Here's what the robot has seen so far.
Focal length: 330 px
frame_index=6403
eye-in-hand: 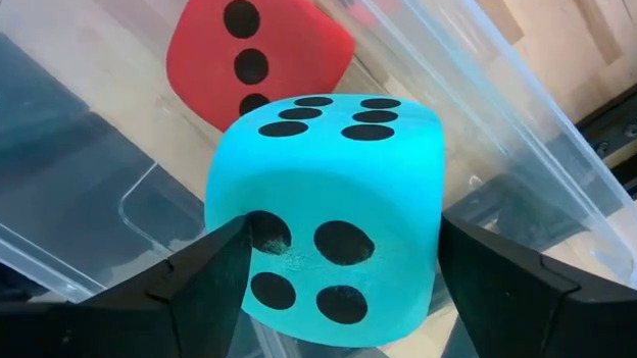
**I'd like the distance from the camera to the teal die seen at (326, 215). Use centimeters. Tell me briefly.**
9.9 cm.

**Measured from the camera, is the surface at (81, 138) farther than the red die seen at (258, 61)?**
Yep

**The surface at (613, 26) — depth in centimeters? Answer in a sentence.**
The depth is 22.1 cm.

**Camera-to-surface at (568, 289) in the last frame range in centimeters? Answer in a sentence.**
I'd say 6.0 cm.

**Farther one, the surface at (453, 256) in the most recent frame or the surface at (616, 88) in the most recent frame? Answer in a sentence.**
The surface at (616, 88) in the most recent frame is farther.

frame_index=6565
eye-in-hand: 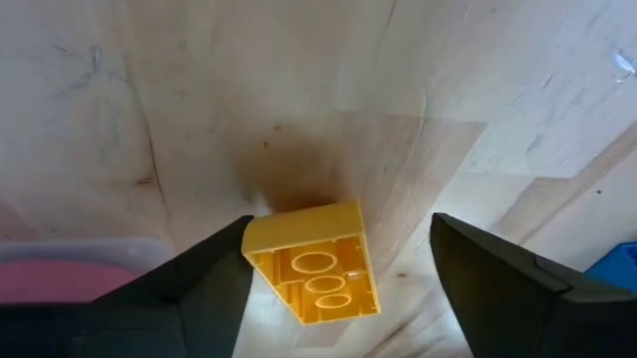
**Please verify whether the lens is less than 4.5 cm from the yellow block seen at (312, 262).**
Nope

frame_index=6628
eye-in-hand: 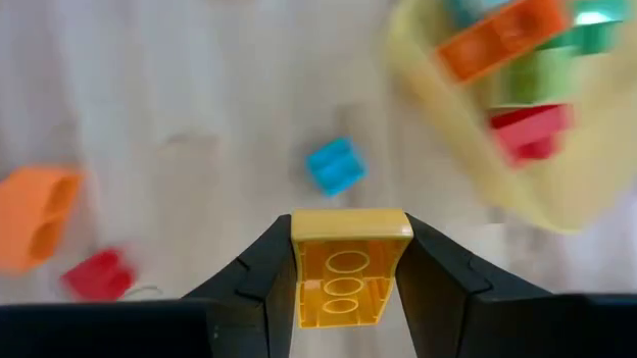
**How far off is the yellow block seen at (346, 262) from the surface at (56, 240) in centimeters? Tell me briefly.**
Looks like 22.7 cm.

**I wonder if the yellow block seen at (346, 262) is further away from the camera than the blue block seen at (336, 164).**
Nope

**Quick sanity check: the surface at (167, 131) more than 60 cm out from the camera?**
Nope

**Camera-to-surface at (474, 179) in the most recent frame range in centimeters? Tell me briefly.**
Roughly 27.2 cm from the viewpoint.

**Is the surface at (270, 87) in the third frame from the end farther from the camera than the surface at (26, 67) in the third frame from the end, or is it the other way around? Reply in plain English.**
The surface at (26, 67) in the third frame from the end.

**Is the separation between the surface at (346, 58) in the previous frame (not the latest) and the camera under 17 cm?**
Yep

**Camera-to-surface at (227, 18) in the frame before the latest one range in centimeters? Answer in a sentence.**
I'd say 6.4 cm.

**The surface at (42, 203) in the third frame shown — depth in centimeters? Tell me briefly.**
19.6 cm, roughly.

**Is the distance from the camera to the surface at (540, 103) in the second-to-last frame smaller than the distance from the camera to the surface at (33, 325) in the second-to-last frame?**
Nope

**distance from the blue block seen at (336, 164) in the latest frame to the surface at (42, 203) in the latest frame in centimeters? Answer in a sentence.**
It's about 18.3 cm.

